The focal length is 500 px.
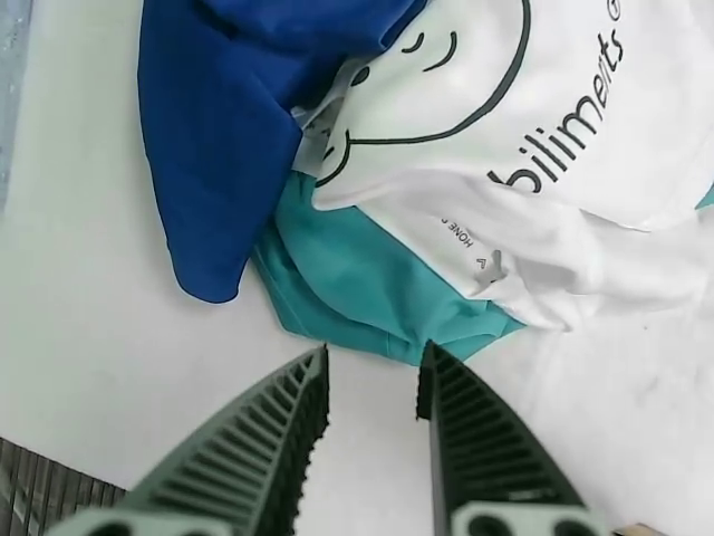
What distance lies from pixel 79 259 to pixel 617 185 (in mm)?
309

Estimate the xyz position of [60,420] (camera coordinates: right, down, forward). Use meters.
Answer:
(-0.198, 0.101, 0.337)

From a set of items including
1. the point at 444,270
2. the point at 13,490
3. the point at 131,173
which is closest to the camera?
the point at 444,270

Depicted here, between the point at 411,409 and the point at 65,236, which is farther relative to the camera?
the point at 65,236

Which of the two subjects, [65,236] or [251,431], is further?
[65,236]

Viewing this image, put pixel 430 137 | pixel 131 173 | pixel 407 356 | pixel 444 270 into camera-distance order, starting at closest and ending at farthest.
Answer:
pixel 430 137
pixel 444 270
pixel 407 356
pixel 131 173

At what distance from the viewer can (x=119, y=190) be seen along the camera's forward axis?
0.32 metres

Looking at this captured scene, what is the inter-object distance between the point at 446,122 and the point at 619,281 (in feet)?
0.30

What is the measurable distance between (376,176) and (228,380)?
0.18 metres

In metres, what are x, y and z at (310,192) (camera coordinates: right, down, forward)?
(-0.023, -0.037, 0.247)

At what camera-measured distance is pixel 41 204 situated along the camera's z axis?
330mm

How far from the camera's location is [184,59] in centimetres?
23.7

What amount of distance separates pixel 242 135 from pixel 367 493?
0.20m

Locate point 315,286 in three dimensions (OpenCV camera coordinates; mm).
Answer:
(-22, 9, 257)

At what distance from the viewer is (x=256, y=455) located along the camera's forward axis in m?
0.09

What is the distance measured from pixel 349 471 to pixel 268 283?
0.12m

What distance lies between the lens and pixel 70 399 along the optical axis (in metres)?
0.33

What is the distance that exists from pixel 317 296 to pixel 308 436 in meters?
0.16

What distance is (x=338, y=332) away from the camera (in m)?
0.27

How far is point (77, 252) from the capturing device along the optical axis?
32.6cm

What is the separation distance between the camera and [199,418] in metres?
0.31

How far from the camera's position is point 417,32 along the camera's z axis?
192 millimetres

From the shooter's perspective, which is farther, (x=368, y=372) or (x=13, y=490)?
(x=13, y=490)
